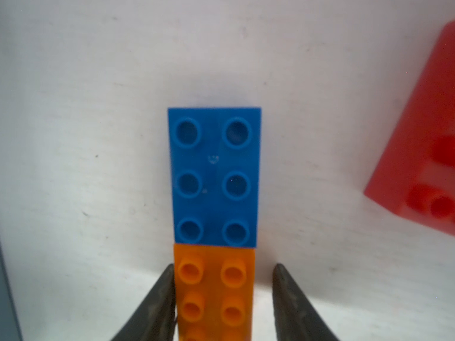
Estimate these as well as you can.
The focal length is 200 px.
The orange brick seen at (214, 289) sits 0.8 inches from the gripper's fingertips.
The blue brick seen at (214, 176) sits 2.1 inches from the gripper's fingertips.
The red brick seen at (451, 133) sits 3.9 inches from the gripper's fingertips.
